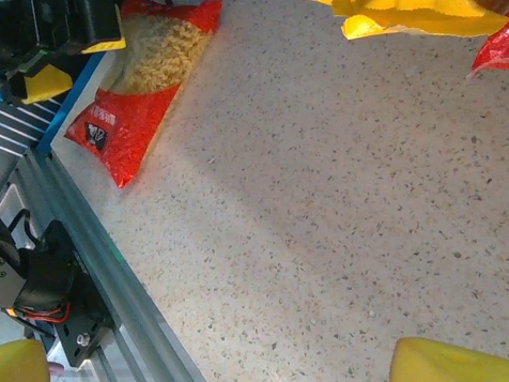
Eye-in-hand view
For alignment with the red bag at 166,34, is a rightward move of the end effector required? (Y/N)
N

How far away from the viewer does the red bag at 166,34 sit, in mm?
Maybe 448 mm.

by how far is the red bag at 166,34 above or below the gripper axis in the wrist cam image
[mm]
Just 37 mm up.

